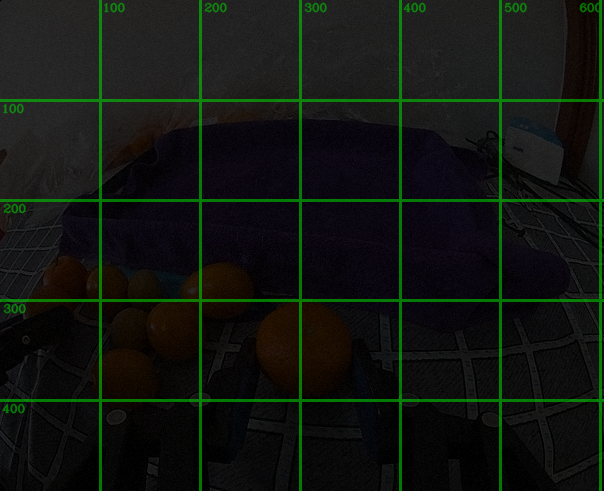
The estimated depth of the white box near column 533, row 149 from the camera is 26.5 centimetres.
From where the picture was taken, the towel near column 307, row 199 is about 23.0 centimetres away.
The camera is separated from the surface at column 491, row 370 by 11.1 centimetres.
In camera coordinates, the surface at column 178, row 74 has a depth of 41.4 centimetres.
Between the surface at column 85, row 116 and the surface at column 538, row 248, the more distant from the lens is the surface at column 85, row 116.
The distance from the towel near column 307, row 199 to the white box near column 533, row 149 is 31.3 centimetres.
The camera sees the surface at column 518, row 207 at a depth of 21.4 centimetres.
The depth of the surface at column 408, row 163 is 27.2 centimetres.
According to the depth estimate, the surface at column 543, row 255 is 11.0 centimetres from the camera.
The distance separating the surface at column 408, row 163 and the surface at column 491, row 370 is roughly 21.9 centimetres.
